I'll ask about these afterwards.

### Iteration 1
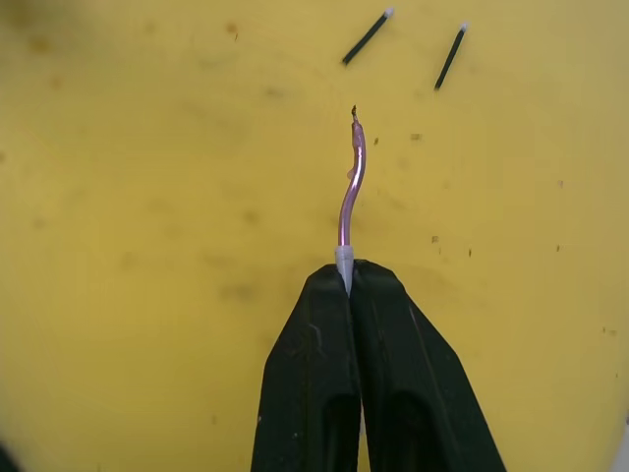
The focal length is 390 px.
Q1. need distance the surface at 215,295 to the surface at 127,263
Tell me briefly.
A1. They're about 3.0 cm apart.

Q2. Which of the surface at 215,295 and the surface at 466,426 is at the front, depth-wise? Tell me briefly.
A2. The surface at 466,426, it seems.

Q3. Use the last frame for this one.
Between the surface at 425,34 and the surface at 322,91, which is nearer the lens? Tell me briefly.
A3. The nearer one is the surface at 322,91.

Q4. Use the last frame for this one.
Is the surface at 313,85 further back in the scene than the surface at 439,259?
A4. yes


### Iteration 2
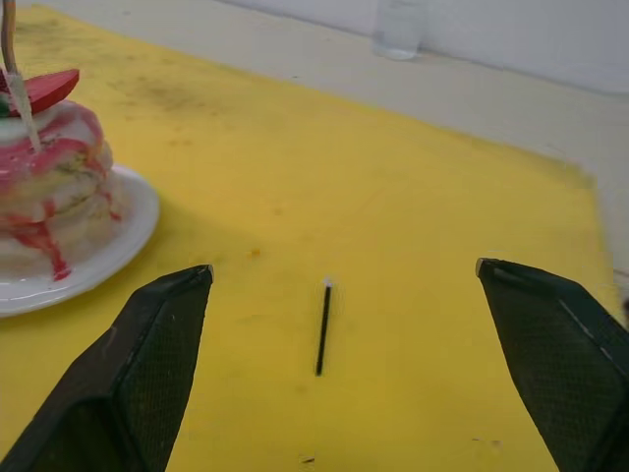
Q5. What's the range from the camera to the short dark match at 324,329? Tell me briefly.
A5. It's 18.2 cm away.


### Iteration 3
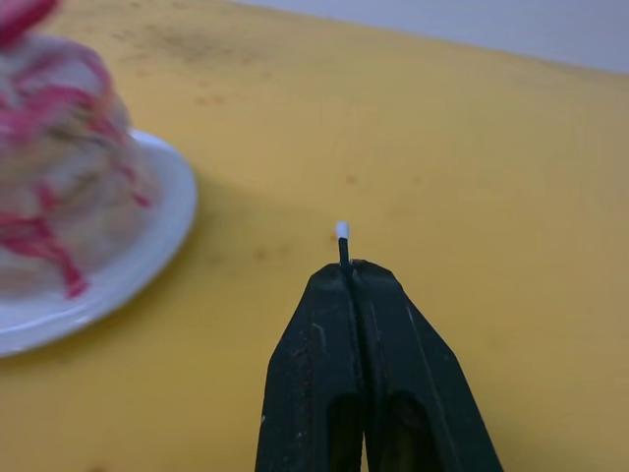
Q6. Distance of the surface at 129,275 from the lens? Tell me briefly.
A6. Maybe 13.4 cm.

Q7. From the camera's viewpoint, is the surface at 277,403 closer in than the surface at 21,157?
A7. yes

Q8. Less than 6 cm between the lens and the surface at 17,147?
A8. no

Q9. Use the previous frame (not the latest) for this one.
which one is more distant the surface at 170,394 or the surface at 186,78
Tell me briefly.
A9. That's the surface at 186,78.

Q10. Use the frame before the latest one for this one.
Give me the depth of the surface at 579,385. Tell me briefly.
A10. About 6.6 cm.

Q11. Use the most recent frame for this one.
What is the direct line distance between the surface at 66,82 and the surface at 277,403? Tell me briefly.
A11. 10.9 cm or so.

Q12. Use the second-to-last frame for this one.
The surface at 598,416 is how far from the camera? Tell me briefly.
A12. It's 6.2 cm away.

